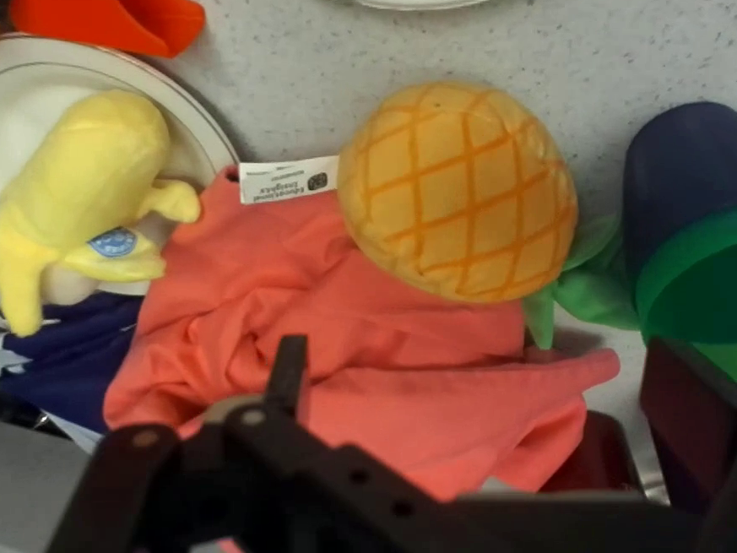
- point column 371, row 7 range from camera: 25 centimeters.
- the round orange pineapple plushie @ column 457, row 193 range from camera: 23 centimeters.
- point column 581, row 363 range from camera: 34 centimeters.
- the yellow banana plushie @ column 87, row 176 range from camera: 25 centimeters.
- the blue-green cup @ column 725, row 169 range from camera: 22 centimeters.
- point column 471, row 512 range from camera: 9 centimeters.
